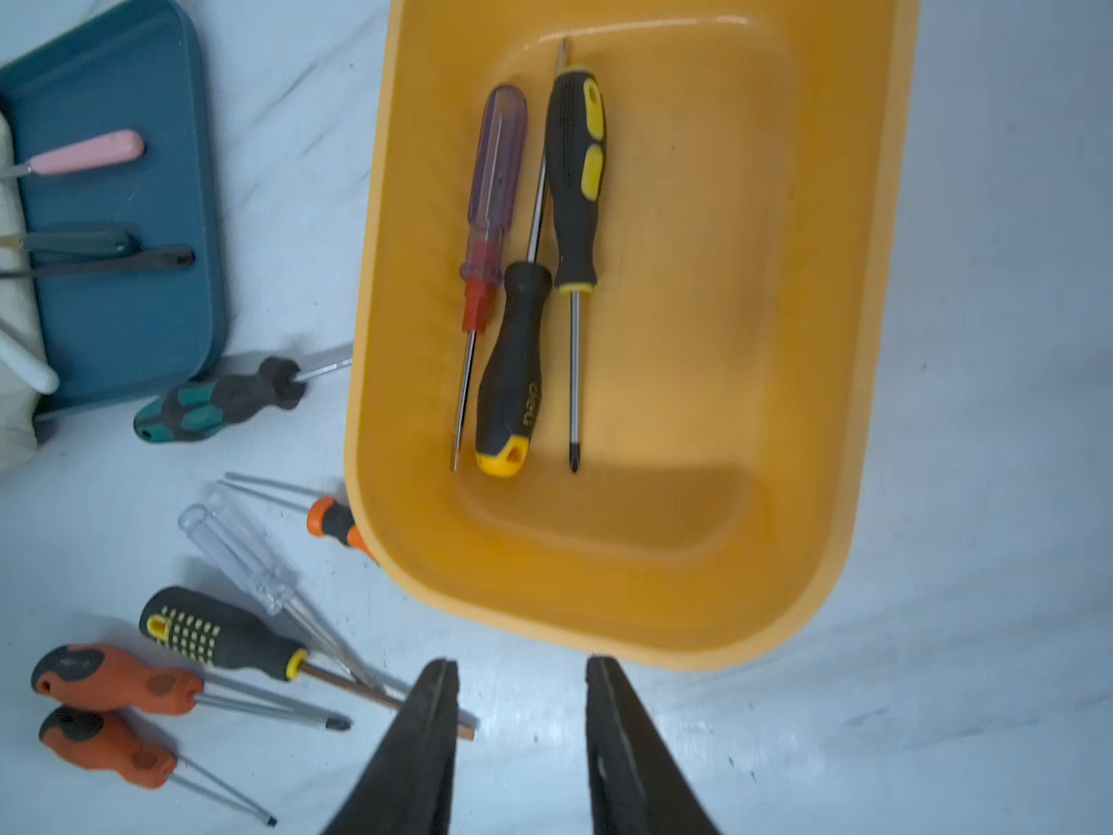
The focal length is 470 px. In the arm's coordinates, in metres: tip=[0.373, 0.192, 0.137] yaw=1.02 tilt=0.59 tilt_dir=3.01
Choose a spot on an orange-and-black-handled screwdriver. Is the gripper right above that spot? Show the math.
Orange-and-black-handled screwdriver: at (91, 740)
Spot straight below the gripper: (584, 569)
Gap right in the image ≈ -0.288 m
Gap up in the image ≈ -0.115 m
Image right, in the arm's axes = (cos(yaw), sin(yaw)) = (cos(1.02), sin(1.02)) = (0.523, 0.852)
Image up, in the arm's axes = (-sin(yaw), cos(yaw)) = (-0.852, 0.523)
Move = gap right · image right + gap up · image up = -0.288 · (0.523, 0.852) + (-0.115) · (-0.852, 0.523) = (-0.053, -0.306) m
Goal = tip + move = (0.373, 0.192) + (-0.053, -0.306) = (0.320, -0.114) m
Length of the move = √((-0.053)² + (-0.306)²) = 0.311 m
Lined up (within 0.02 m)? 0.311 ≥ 0.02, so no
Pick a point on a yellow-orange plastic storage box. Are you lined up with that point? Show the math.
Yellow-orange plastic storage box: at (671, 558)
Spot straight below the gripper: (584, 569)
Gap right in the image ≈ 0.035 m
Gap up in the image ≈ 0.003 m
Image right, in the arm's axes = (cos(yaw), sin(yaw)) = (cos(1.02), sin(1.02)) = (0.523, 0.852)
Image up, in the arm's axes = (-sin(yaw), cos(yaw)) = (-0.852, 0.523)
Move = gap right · image right + gap up · image up = 0.035 · (0.523, 0.852) + 0.003 · (-0.852, 0.523) = (0.016, 0.031) m
Goal = tip + move = (0.373, 0.192) + (0.016, 0.031) = (0.389, 0.223) m
Length of the move = √(0.016² + 0.031²) = 0.035 m
Lined up (within 0.02 m)? 0.035 ≥ 0.02, so no
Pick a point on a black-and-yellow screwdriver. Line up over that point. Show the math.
Black-and-yellow screwdriver: at (573, 126)
Spot straight below the gripper: (584, 569)
Gap right in the image ≈ -0.002 m
Gap up in the image ≈ 0.167 m
Image right, in the arm's axes = (cos(yaw), sin(yaw)) = (cos(1.02), sin(1.02)) = (0.523, 0.852)
Image up, in the arm's axes = (-sin(yaw), cos(yaw)) = (-0.852, 0.523)
Move = gap right · image right + gap up · image up = -0.002 · (0.523, 0.852) + 0.167 · (-0.852, 0.523) = (-0.143, 0.086) m
Goal = tip + move = (0.373, 0.192) + (-0.143, 0.086) = (0.230, 0.278) m
Length of the move = √((-0.143)² + 0.086²) = 0.167 m
Lined up to begin with (within 0.02 m)? 0.167 ≥ 0.02, so no
